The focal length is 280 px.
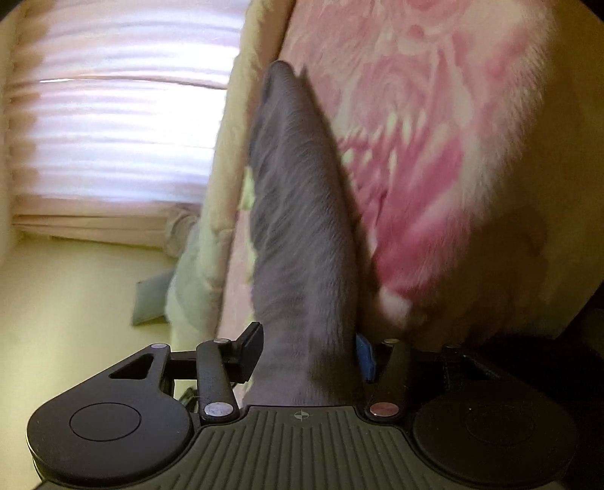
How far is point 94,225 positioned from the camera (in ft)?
6.474

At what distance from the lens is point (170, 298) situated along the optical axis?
57.86 inches

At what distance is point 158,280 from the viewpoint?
1.874 metres

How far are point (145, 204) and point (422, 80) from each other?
2.348 m

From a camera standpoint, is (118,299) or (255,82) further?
(118,299)

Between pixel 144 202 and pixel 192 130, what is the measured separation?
722 mm

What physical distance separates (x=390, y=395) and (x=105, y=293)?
7.637ft

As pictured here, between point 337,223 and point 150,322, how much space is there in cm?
198.0

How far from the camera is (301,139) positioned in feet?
0.867

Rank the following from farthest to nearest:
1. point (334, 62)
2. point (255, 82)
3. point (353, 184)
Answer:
point (255, 82)
point (334, 62)
point (353, 184)

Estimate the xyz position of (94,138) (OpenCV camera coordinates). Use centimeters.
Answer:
(-161.1, -91.2, 155.2)

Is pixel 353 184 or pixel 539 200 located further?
pixel 353 184

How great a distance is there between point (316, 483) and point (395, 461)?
0.61 inches

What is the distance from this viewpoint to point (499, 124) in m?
0.095

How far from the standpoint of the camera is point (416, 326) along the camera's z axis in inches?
6.08

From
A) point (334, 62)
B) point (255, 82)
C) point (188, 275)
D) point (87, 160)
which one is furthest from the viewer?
point (87, 160)

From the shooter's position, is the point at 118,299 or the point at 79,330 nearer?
the point at 79,330

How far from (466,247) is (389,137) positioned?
0.098 m

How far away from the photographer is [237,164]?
817mm

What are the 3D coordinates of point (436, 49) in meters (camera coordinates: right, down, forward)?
(0.085, -0.132, 0.126)

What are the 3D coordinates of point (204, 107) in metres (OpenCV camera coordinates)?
(-0.706, -1.070, 1.702)

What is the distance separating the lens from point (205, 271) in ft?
3.560

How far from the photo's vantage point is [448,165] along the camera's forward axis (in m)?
0.128
